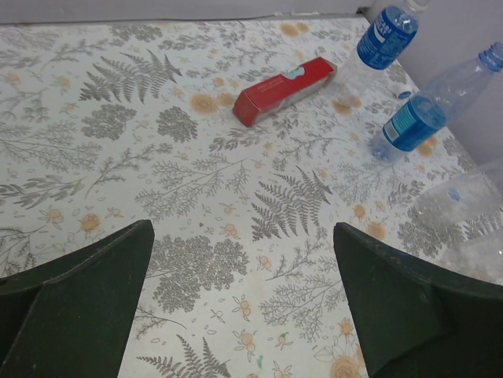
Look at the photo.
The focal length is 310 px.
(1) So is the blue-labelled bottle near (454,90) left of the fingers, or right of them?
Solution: right
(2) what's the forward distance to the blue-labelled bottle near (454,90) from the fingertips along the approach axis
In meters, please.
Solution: 0.280
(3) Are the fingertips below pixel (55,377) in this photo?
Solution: no
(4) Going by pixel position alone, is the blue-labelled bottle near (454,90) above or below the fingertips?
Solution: above
